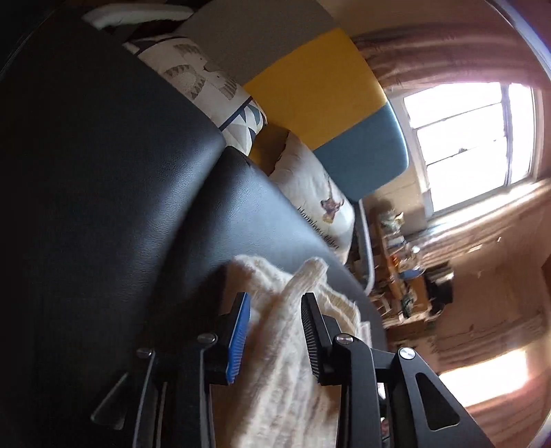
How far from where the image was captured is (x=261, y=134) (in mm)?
716

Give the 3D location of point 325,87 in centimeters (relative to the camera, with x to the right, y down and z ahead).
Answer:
(18.2, -55.0, 59.8)

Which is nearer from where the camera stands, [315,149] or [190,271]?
[190,271]

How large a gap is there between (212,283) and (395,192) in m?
1.415

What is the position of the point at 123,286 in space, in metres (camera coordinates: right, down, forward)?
(-0.114, 0.034, 0.127)

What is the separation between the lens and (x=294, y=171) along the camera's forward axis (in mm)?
660

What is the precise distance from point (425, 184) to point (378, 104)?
0.868 meters

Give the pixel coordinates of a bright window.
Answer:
(465, 138)

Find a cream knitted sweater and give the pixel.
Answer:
(265, 279)

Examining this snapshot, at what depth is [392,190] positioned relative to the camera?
123.8 centimetres

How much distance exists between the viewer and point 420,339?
83.68 inches

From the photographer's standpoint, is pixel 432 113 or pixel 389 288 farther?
pixel 389 288

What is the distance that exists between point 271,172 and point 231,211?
0.477 m

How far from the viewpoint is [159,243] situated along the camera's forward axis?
6.48 inches

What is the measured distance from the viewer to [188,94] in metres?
0.376

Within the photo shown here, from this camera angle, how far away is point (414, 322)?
2286mm

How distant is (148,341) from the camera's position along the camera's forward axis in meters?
0.128

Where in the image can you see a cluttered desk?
(406, 275)

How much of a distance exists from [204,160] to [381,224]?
1.320 metres

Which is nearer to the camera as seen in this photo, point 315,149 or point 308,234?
point 308,234

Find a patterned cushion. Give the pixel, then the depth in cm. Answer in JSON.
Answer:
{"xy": [203, 79], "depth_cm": 39.7}
